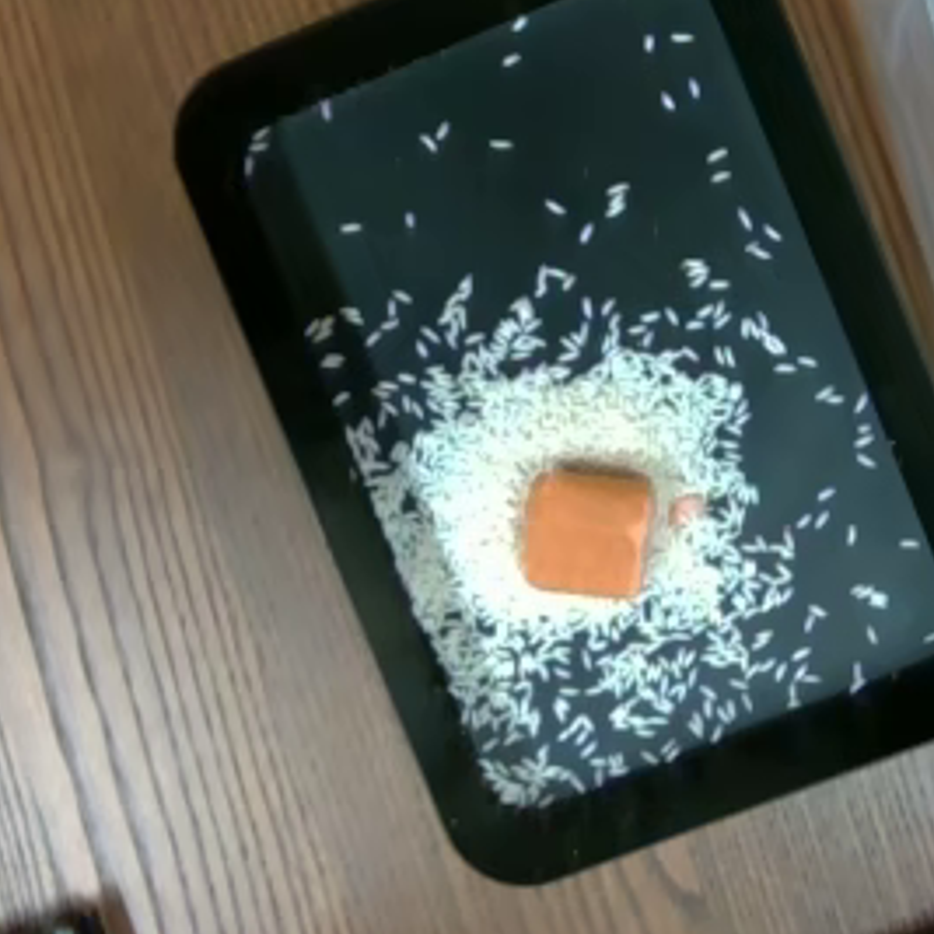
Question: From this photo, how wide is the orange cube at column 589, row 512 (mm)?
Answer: I'd estimate 37 millimetres.

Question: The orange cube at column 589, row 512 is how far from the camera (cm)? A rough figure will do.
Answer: Approximately 36 centimetres.

